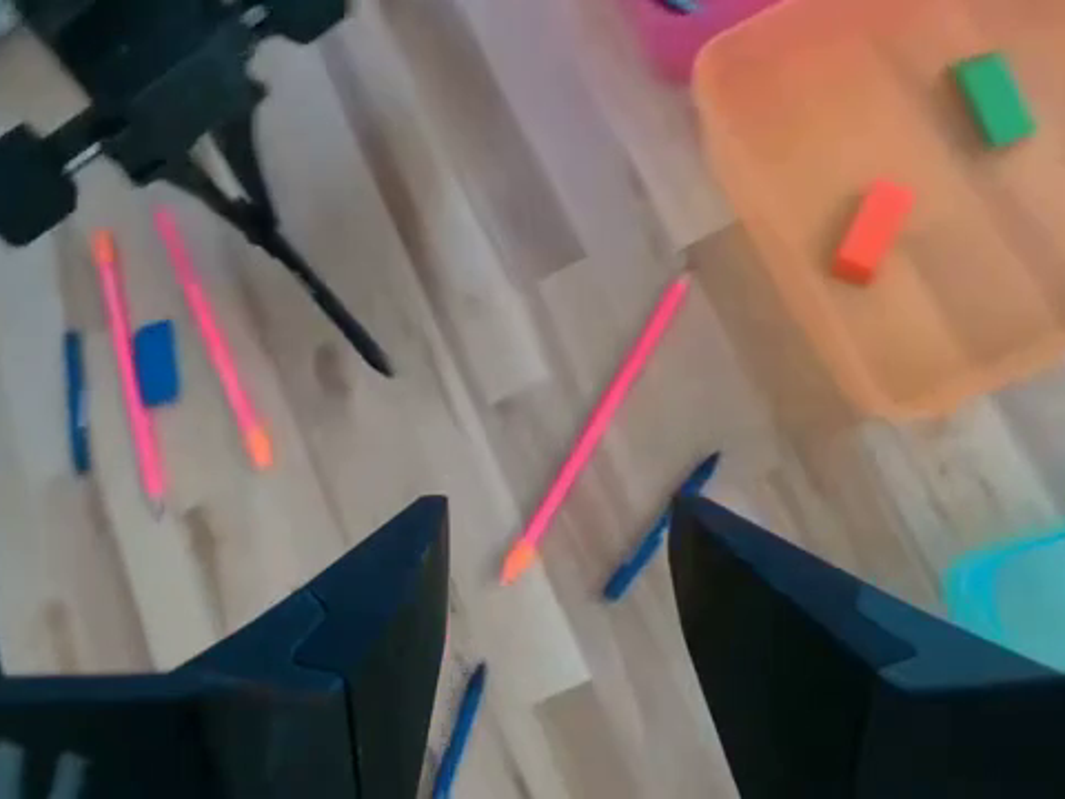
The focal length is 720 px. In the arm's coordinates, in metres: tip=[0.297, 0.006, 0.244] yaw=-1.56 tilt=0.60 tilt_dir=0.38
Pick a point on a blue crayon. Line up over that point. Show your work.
Blue crayon: at (700, 476)
Where the gripper would land: (644, 536)
Offset right in the picture ≈ 0.027 m
Offset up in the picture ≈ 0.029 m
Picture right, in the arm's axes = (cos(yaw), sin(yaw)) = (cos(-1.56), sin(-1.56)) = (0.011, -1.000)
Picture up, in the arm's axes = (-sin(yaw), cos(yaw)) = (1.000, 0.011)
Move = offset right × picture right + offset up × picture up = 0.027 × (0.011, -1.000) + 0.029 × (1.000, 0.011) = (0.029, -0.027) m
New position = tip + move = (0.297, 0.006) + (0.029, -0.027) = (0.326, -0.021) m
Distance to move = √(0.029² + (-0.027)²) = 0.040 m
Lined up before the move (within 0.02 m)? 0.040 ≥ 0.02, so no
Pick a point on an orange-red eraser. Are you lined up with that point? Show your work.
Orange-red eraser: at (888, 200)
Where the gripper would land: (644, 536)
Offset right in the picture ≈ 0.123 m
Offset up in the picture ≈ 0.160 m
Picture right, in the arm's axes = (cos(yaw), sin(yaw)) = (cos(-1.56), sin(-1.56)) = (0.011, -1.000)
Picture up, in the arm's axes = (-sin(yaw), cos(yaw)) = (1.000, 0.011)
Move = offset right × picture right + offset up × picture up = 0.123 × (0.011, -1.000) + 0.160 × (1.000, 0.011) = (0.161, -0.121) m
New position = tip + move = (0.297, 0.006) + (0.161, -0.121) = (0.458, -0.115) m
Distance to move = √(0.161² + (-0.121)²) = 0.201 m
Lined up (within 0.02 m)? 0.201 ≥ 0.02, so no
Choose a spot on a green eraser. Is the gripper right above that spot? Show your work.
Green eraser: at (981, 74)
Where the gripper would land: (644, 536)
Offset right in the picture ≈ 0.169 m
Offset up in the picture ≈ 0.221 m
Picture right, in the arm's axes = (cos(yaw), sin(yaw)) = (cos(-1.56), sin(-1.56)) = (0.011, -1.000)
Picture up, in the arm's axes = (-sin(yaw), cos(yaw)) = (1.000, 0.011)
Move = offset right × picture right + offset up × picture up = 0.169 × (0.011, -1.000) + 0.221 × (1.000, 0.011) = (0.223, -0.167) m
New position = tip + move = (0.297, 0.006) + (0.223, -0.167) = (0.520, -0.161) m
Distance to move = √(0.223² + (-0.167)²) = 0.279 m
Lined up (within 0.02 m)? 0.279 ≥ 0.02, so no
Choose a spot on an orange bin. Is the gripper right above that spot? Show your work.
Orange bin: at (1041, 258)
Where the gripper would land: (644, 536)
Offset right in the picture ≈ 0.188 m
Offset up in the picture ≈ 0.129 m
Picture right, in the arm's axes = (cos(yaw), sin(yaw)) = (cos(-1.56), sin(-1.56)) = (0.011, -1.000)
Picture up, in the arm's axes = (-sin(yaw), cos(yaw)) = (1.000, 0.011)
Move = offset right × picture right + offset up × picture up = 0.188 × (0.011, -1.000) + 0.129 × (1.000, 0.011) = (0.131, -0.187) m
New position = tip + move = (0.297, 0.006) + (0.131, -0.187) = (0.428, -0.181) m
Distance to move = √(0.131² + (-0.187)²) = 0.228 m
Lined up (within 0.02 m)? 0.228 ≥ 0.02, so no
